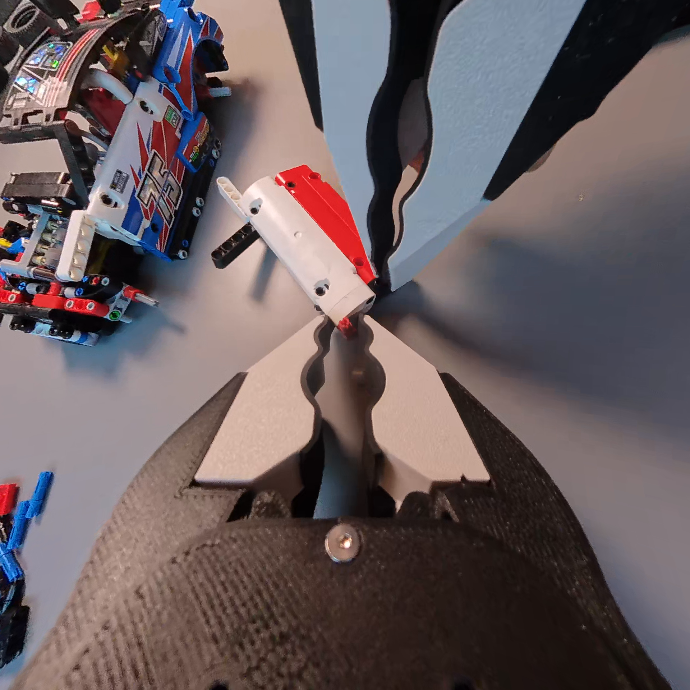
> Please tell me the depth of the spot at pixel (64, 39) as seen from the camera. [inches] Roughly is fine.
6in
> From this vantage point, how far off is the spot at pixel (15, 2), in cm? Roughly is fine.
34cm
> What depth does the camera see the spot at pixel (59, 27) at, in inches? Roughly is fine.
7in
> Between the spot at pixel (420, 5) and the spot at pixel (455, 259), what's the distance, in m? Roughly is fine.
0.10m
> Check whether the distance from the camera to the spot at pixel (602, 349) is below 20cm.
yep
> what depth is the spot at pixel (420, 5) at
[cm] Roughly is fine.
7cm
